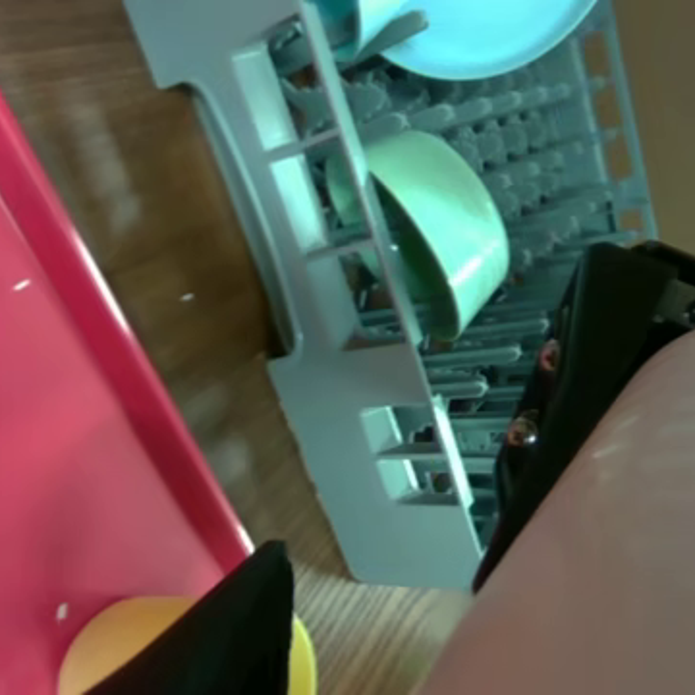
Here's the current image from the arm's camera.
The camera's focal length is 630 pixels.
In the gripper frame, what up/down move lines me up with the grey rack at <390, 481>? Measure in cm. 15.0 centimeters down
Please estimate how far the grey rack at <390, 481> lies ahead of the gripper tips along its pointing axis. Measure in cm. about 21.4 centimeters
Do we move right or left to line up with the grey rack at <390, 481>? left
